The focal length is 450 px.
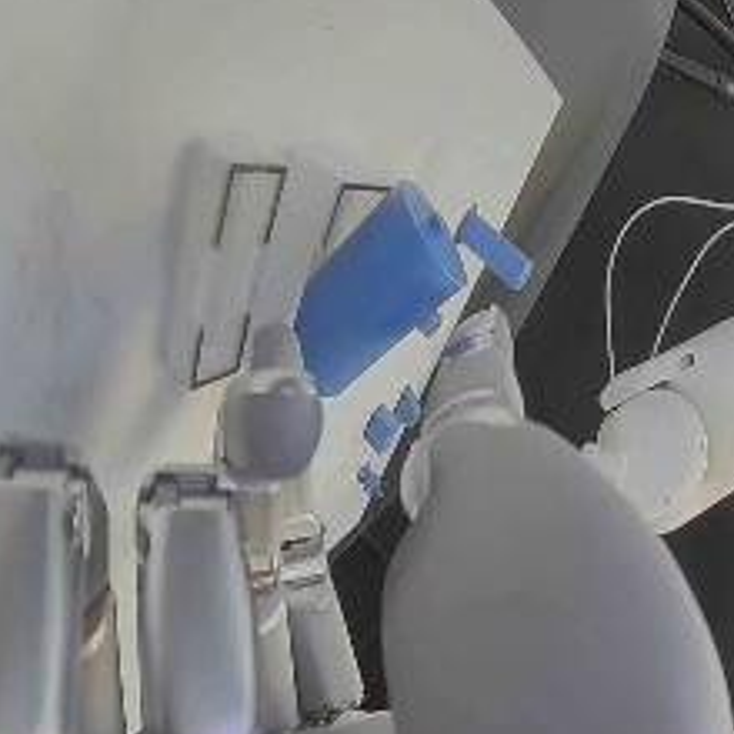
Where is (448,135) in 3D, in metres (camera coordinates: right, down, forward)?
(0.036, -0.083, 0.191)

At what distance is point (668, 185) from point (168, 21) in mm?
728

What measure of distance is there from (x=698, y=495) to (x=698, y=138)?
0.497m

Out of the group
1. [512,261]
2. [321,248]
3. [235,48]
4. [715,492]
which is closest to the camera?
[235,48]

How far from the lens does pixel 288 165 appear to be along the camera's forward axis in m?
0.114

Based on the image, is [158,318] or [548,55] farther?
[548,55]

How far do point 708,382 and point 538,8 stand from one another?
0.836ft

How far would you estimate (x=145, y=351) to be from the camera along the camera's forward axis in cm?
11.7

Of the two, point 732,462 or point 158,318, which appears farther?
point 732,462

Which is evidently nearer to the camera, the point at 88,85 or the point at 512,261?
the point at 88,85

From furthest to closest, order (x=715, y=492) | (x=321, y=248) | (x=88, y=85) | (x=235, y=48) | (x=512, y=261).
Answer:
(x=715, y=492)
(x=512, y=261)
(x=321, y=248)
(x=235, y=48)
(x=88, y=85)

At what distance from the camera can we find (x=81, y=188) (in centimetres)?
8.1

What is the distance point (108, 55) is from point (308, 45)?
54 millimetres

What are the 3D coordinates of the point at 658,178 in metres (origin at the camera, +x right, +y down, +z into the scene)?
(0.440, -0.245, 0.589)

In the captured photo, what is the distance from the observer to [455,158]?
20.7 cm

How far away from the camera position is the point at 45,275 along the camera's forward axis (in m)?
0.083

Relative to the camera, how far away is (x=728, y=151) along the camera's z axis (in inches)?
20.45

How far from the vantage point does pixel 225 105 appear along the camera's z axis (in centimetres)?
10.1

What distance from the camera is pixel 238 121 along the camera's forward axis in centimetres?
10.6

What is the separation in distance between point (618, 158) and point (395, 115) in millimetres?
621

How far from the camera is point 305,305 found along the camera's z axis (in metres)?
0.142

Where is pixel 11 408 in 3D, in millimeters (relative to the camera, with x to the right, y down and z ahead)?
(-85, 5, 88)

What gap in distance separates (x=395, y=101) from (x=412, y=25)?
0.90 inches
